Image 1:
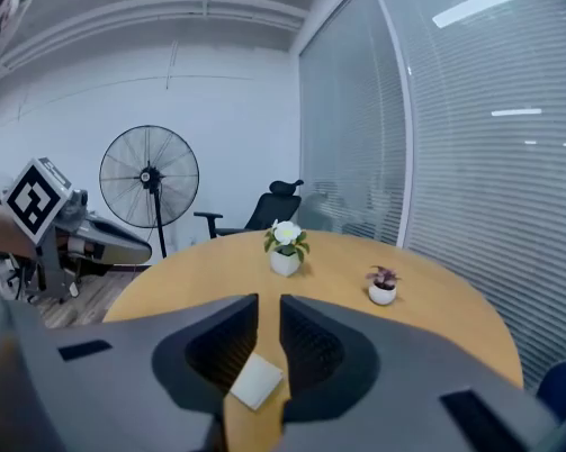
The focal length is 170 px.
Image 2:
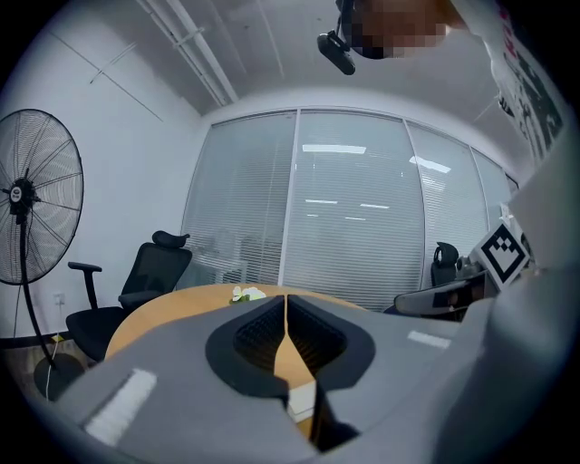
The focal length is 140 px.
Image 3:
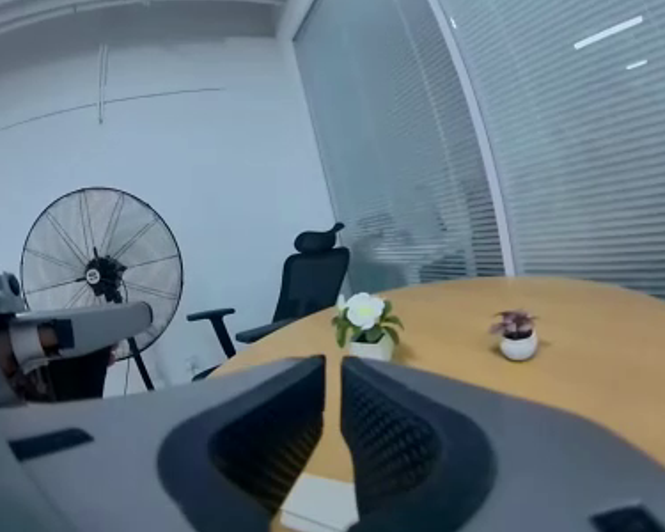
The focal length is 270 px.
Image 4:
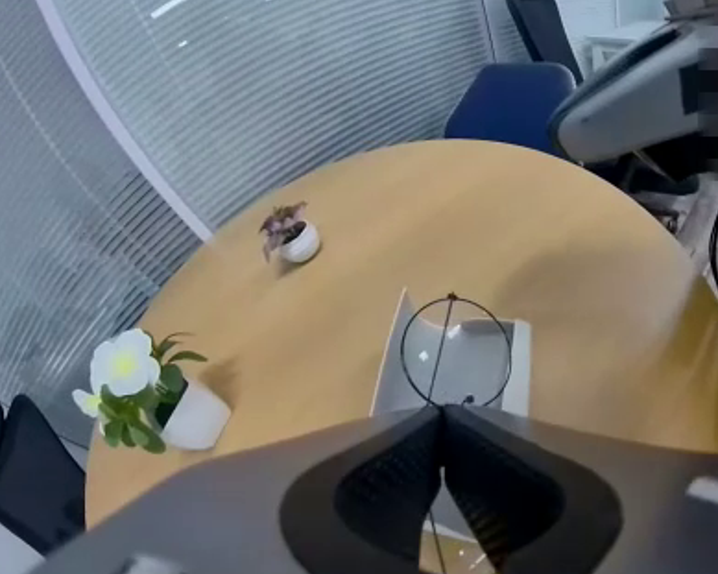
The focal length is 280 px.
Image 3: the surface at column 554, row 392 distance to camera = 0.293 metres
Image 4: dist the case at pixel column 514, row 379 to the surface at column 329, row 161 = 0.778 metres
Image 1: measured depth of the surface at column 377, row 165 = 0.811 metres
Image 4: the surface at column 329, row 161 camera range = 0.786 metres
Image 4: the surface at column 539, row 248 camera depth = 0.244 metres
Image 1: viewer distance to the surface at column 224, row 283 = 0.413 metres
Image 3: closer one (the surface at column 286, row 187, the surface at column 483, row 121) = The surface at column 483, row 121
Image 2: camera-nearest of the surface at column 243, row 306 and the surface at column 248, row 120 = The surface at column 243, row 306
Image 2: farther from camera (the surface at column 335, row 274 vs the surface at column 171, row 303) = The surface at column 335, row 274
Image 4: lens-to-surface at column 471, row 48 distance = 0.708 metres
